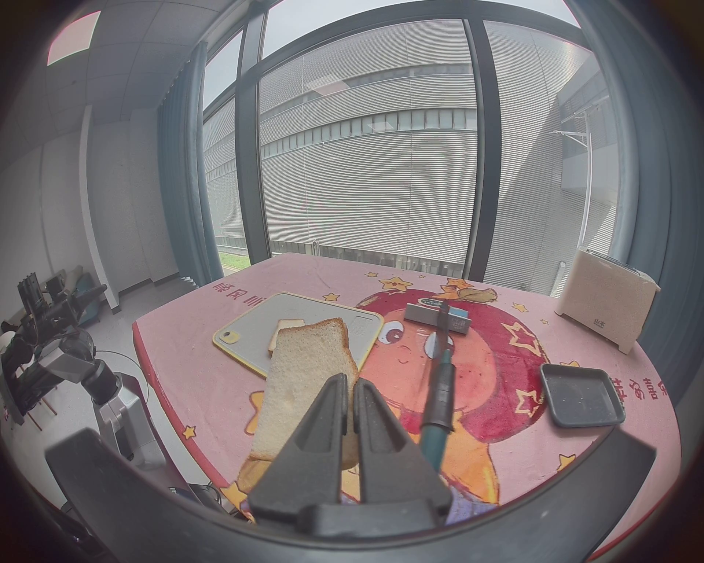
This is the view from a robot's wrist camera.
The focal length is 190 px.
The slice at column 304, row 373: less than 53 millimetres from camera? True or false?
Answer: False.
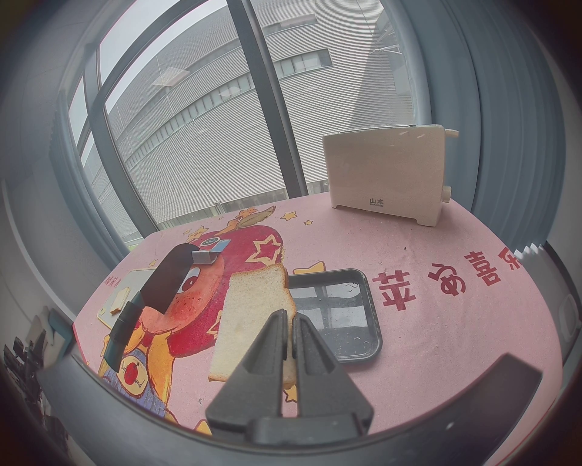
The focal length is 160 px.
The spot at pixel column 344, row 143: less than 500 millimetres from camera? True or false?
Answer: True.
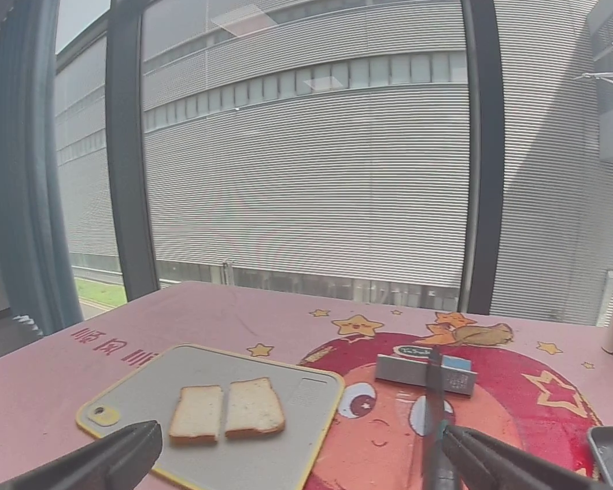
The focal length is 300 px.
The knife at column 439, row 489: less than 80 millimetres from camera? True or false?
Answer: False.
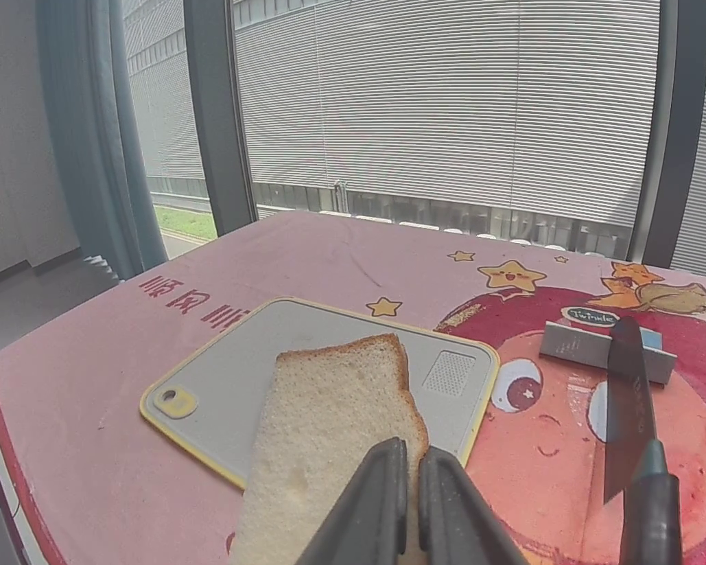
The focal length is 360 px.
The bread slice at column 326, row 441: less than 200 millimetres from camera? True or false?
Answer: True.
